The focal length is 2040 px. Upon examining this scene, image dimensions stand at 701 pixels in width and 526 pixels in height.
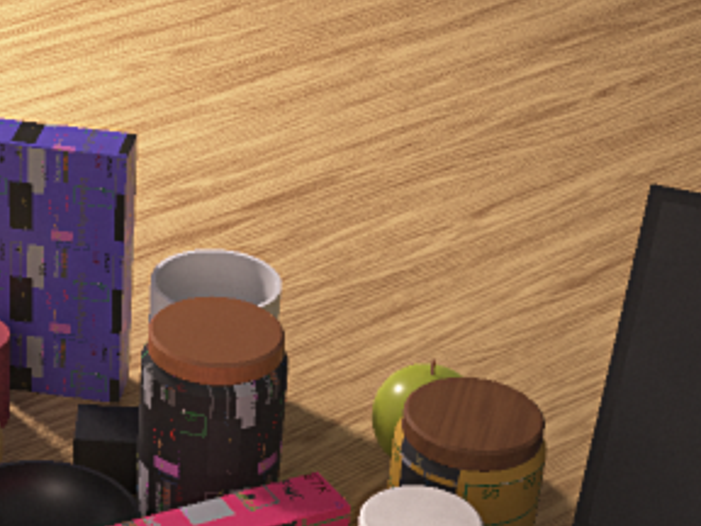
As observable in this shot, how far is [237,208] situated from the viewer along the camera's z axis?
1612mm

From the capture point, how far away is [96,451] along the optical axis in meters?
1.243

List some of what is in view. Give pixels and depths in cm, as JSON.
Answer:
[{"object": "jar", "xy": [210, 403], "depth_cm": 114.6}, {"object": "cube", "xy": [108, 441], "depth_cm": 124.0}]

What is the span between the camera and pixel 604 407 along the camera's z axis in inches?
49.07

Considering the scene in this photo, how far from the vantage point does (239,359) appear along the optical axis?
114.6 cm
